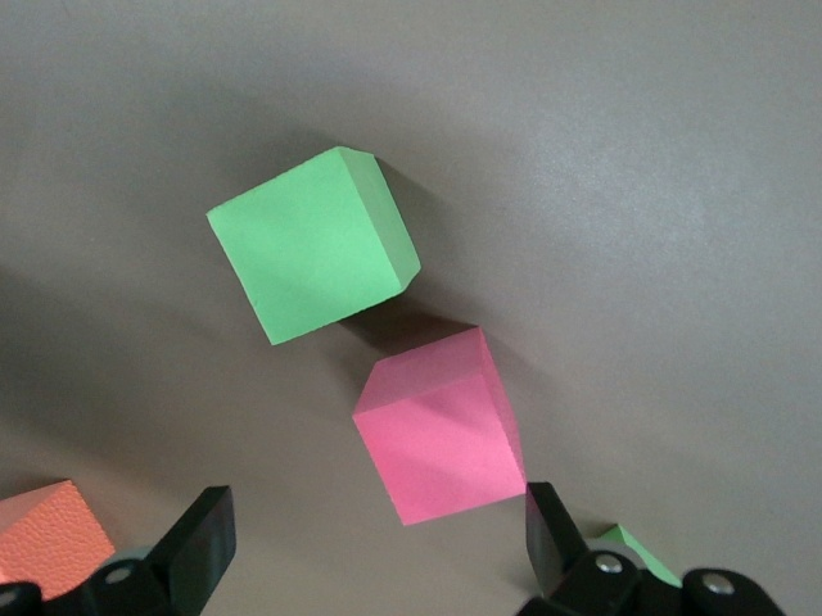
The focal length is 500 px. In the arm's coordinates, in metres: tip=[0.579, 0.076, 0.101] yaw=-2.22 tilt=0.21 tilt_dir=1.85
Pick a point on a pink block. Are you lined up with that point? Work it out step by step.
Pink block: at (434, 420)
Going straight down, the gripper lands at: (399, 427)
Error right in the picture ≈ 0.015 m
Error up in the picture ≈ 0.004 m
Picture right, in the arm's axes = (cos(yaw), sin(yaw)) = (cos(-2.22), sin(-2.22)) = (-0.605, -0.797)
Picture up, in the arm's axes = (-sin(yaw), cos(yaw)) = (0.797, -0.605)
Move = error right * picture right + error up * picture up = 0.015 * (-0.605, -0.797) + 0.004 * (0.797, -0.605) = (-0.006, -0.014) m
New position = tip + move = (0.579, 0.076) + (-0.006, -0.014) = (0.573, 0.062) m
Length of the move = sqrt((-0.006)^2 + (-0.014)^2) = 0.015 m
Lined up (within 0.02 m)? 0.015 < 0.02, so yes
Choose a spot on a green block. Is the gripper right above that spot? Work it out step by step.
Green block: at (315, 240)
Going straight down, the gripper lands at: (399, 427)
Error right in the picture ≈ -0.030 m
Error up in the picture ≈ 0.076 m
Picture right, in the arm's axes = (cos(yaw), sin(yaw)) = (cos(-2.22), sin(-2.22)) = (-0.605, -0.797)
Picture up, in the arm's axes = (-sin(yaw), cos(yaw)) = (0.797, -0.605)
Move = error right * picture right + error up * picture up = -0.030 * (-0.605, -0.797) + 0.076 * (0.797, -0.605) = (0.079, -0.022) m
New position = tip + move = (0.579, 0.076) + (0.079, -0.022) = (0.658, 0.054) m
Length of the move = sqrt(0.079^2 + (-0.022)^2) = 0.082 m
Lined up (within 0.02 m)? 0.082 >= 0.02, so no
